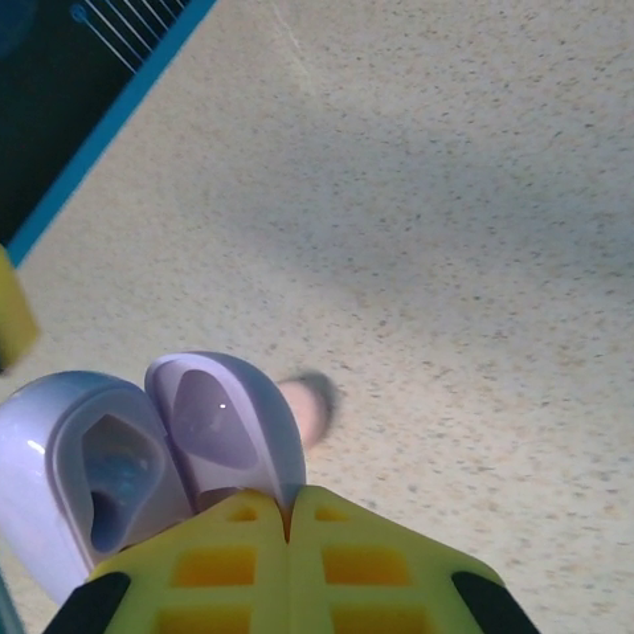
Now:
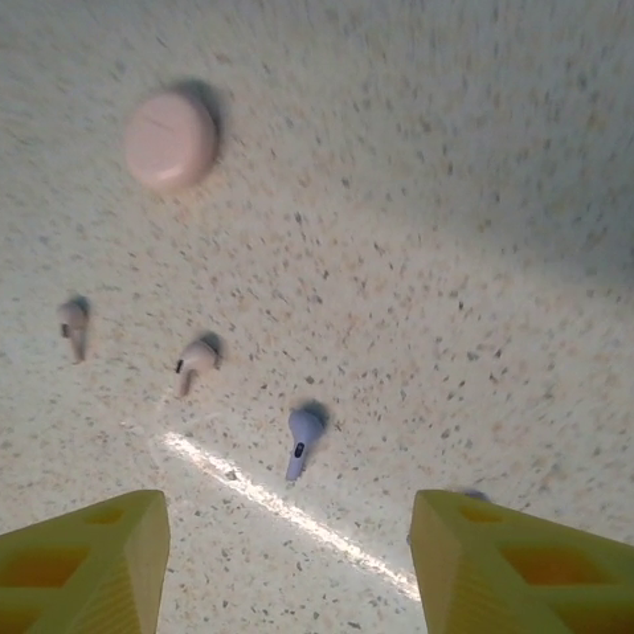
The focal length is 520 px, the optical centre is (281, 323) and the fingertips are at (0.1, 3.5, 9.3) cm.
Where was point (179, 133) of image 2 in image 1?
[300, 415]
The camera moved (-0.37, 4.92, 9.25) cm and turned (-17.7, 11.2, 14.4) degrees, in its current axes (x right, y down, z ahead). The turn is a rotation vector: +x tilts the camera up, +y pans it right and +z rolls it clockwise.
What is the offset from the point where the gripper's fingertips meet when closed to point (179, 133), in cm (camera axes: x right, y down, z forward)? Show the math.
Match in image 1: (300, 415)
Lens distortion: small
Corrected for the turn = (300, 415) rotated by (17.7, -11.2, -14.4) degrees = (200, 260)
Parallax in y = 260 - 133 = 127 px
Pixels from centre = 260 - 323 = -63 px
Depth = (focal length · move down - pixels from centre · move ahead) / parallax = (520 · 4.92 - (-63) · 9.25) / 127 = (2558.4 - (-582.75)) / 127 = 3141.15 / 127 = 24.7 cm
Right of the camera = (x - centre x) · depth / focal length = (179 - 281) · 24.7 / 520 = -4.8 cm
Down from the camera = (y - centre y) · depth / focal length = (133 - 323) · 24.7 / 520 = -9.0 cm
From the fingertips = (right, down, depth) - fingertips = (-4.8, -9.0, 24.7) - (0.1, 3.5, 9.3) = (-4.9, -12.5, 15.4) cm
Would the fingertips close on that exact spot? no
